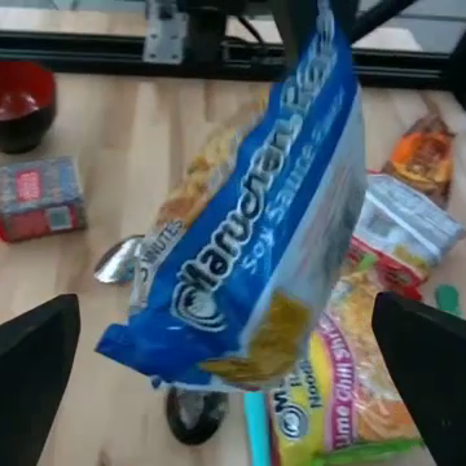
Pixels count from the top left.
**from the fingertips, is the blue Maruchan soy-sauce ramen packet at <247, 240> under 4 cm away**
Yes

